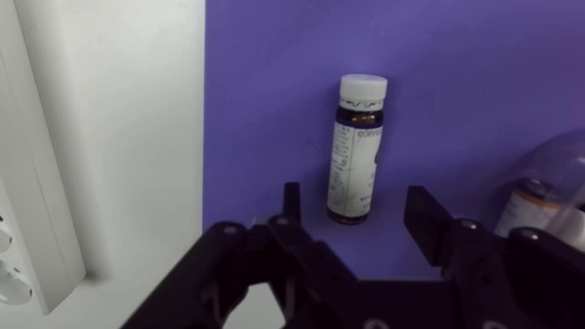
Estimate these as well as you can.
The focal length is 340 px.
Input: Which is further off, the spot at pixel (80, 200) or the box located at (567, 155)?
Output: The spot at pixel (80, 200).
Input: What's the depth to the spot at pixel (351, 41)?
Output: ~16.8 cm.
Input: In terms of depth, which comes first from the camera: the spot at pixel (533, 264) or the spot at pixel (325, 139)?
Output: The spot at pixel (533, 264).
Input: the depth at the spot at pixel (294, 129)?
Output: ~19.0 cm.
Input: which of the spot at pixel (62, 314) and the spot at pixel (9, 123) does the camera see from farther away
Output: The spot at pixel (62, 314).
